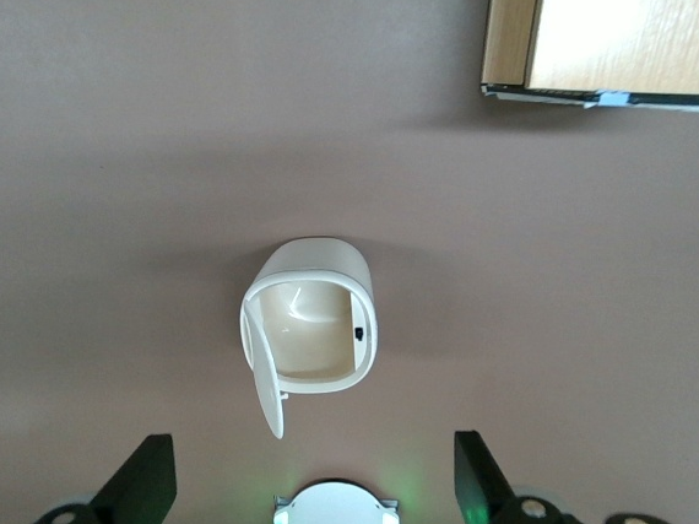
Q: Check whether the trash can near (309, 331) lies right of the TCP. Write 1 for yes and 0 for no.
A: 0
Q: Estimate the camera's range to the trash can near (309, 331). Give it in inches. Digits only.
A: 23.1
